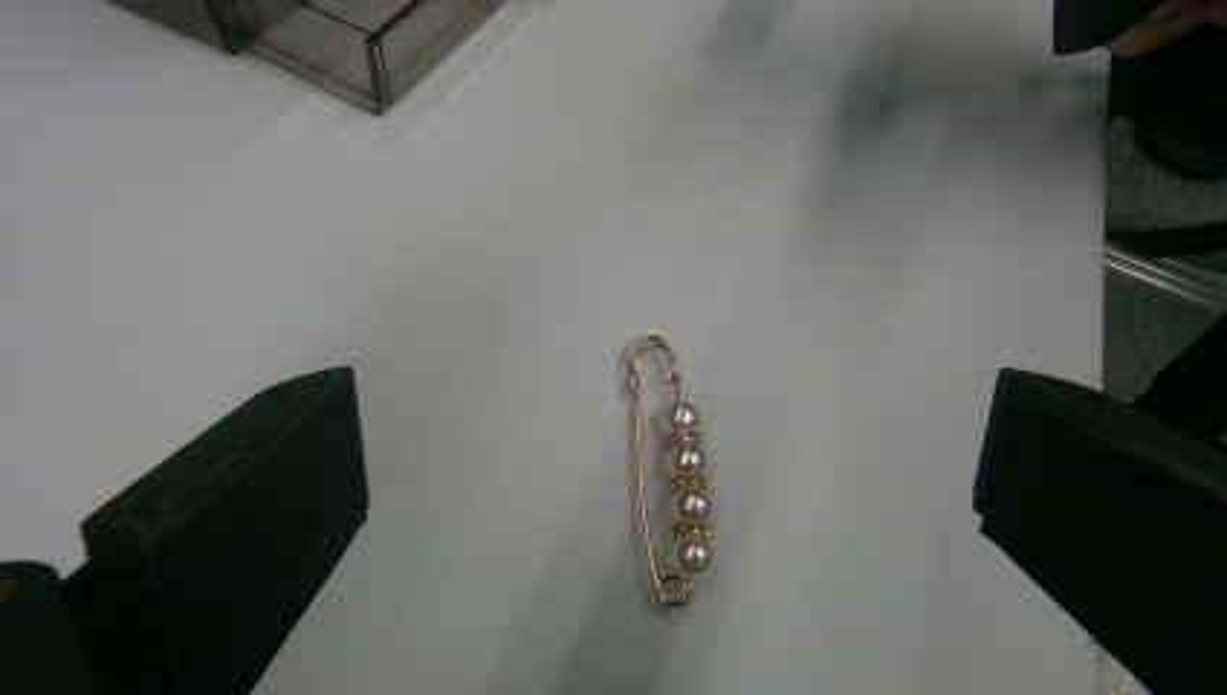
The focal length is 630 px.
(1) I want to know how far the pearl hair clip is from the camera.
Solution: 17.4 cm
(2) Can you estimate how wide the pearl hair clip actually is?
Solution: 2.0 cm
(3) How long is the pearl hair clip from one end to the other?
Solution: 7.8 cm
